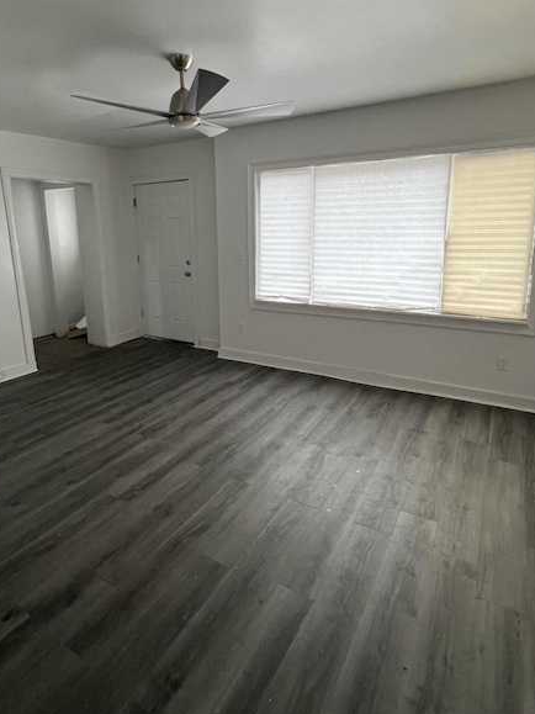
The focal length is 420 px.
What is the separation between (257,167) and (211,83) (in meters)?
1.88

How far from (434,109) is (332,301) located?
1.76m

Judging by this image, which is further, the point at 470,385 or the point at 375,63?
the point at 470,385

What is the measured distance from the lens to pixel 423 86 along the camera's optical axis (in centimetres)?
289

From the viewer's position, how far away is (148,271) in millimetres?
5226

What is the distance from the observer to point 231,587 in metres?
1.84

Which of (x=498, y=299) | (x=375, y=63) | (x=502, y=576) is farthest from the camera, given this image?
(x=498, y=299)

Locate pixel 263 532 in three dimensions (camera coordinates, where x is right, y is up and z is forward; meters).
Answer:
(-0.03, -0.82, 2.15)

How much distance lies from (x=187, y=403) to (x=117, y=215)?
9.36 ft

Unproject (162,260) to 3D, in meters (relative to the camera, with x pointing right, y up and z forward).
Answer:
(-1.34, 1.24, 5.06)

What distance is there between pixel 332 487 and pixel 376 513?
0.28m

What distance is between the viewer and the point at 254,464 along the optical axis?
2677mm

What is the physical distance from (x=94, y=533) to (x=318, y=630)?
112cm

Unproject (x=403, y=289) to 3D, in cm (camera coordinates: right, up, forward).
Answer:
(114, 61, 361)

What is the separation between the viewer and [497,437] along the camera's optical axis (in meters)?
3.06

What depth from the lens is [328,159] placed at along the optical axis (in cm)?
356

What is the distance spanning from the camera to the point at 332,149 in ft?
11.6

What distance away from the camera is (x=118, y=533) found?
6.89 ft

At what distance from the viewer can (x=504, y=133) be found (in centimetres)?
297

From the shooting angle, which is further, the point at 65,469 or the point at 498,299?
the point at 498,299

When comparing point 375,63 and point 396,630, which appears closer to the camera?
point 396,630

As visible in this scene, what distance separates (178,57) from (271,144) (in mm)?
1779

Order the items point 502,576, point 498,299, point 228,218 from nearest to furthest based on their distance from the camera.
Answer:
point 502,576 < point 498,299 < point 228,218
